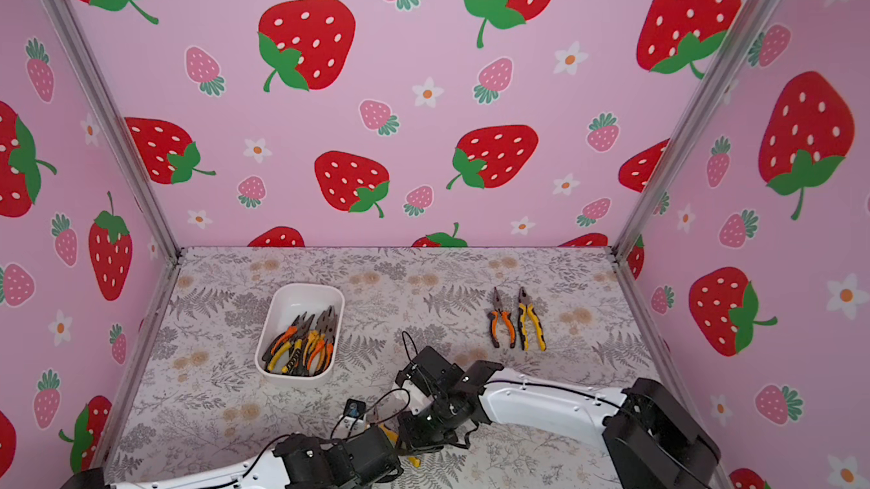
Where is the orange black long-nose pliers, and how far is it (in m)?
(499, 311), 1.094 m
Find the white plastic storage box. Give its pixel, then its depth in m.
(287, 302), 1.079 m
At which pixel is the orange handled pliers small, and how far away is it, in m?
(326, 344), 1.010 m
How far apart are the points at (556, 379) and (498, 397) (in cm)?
45.2
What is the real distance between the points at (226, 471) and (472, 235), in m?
0.916
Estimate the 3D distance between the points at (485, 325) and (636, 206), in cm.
49.3
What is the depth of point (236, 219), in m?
1.189
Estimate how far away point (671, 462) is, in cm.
48.6
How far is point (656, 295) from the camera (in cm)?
113.8
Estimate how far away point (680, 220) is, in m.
1.043
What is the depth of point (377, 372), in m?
1.010
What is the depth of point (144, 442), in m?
0.909
